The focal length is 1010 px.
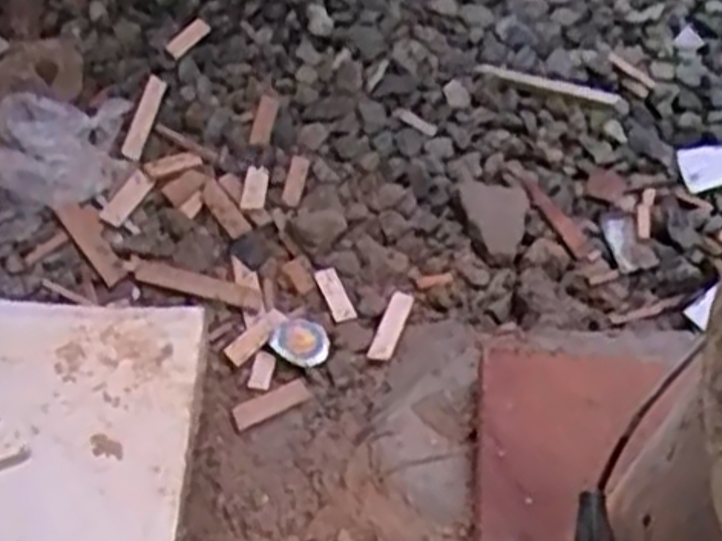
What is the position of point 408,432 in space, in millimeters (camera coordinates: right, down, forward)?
(29, 101, 626)

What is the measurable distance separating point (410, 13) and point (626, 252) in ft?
0.859

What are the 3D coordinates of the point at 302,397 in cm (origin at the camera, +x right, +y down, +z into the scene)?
(-3.9, 8.5, 67.1)

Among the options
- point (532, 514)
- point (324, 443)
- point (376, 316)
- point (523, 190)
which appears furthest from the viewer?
point (523, 190)

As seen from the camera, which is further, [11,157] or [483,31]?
[483,31]

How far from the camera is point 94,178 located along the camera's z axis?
746 millimetres

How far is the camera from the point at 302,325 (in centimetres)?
70.0

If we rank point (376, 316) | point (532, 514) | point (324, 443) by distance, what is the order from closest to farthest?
point (532, 514)
point (324, 443)
point (376, 316)

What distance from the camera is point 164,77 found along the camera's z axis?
0.790 metres

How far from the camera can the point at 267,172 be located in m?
0.768

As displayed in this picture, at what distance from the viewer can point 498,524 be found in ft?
1.872

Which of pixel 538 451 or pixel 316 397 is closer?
pixel 538 451

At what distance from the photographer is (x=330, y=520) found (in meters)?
0.609

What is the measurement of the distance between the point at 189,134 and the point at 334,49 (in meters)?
0.139

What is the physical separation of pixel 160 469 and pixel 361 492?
123 millimetres

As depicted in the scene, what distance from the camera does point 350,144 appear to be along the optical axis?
2.569 ft

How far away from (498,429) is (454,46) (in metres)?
0.364

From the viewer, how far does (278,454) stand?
0.645m

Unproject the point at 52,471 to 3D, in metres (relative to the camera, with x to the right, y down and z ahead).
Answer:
(-0.183, 0.120, 0.585)

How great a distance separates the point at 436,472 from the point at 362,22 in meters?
0.398

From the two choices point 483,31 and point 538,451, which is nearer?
point 538,451

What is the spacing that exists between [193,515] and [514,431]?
202mm

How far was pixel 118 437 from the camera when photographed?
0.592m
